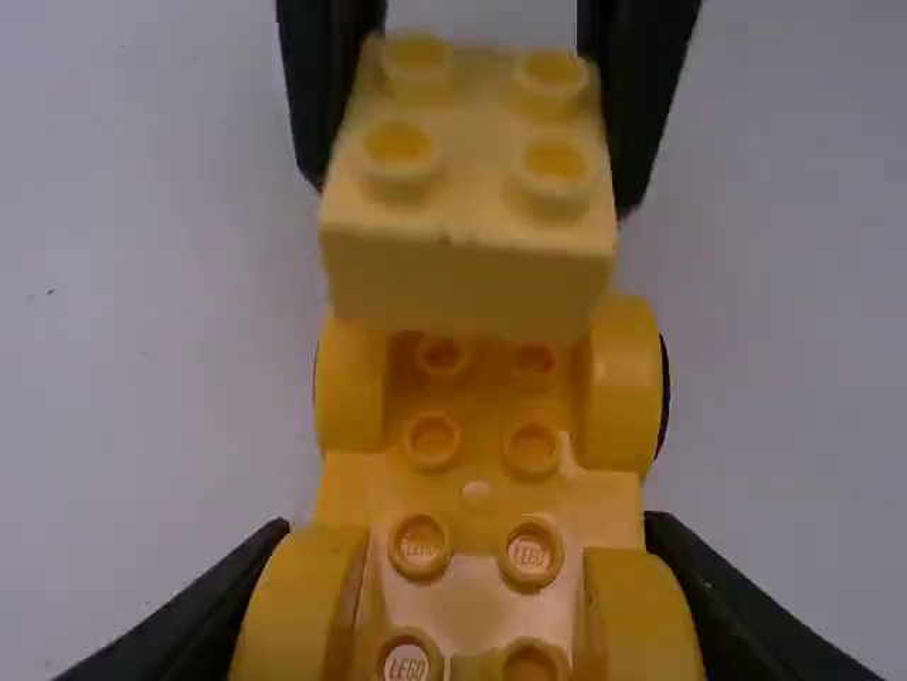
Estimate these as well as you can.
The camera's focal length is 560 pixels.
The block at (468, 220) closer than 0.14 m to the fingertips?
yes
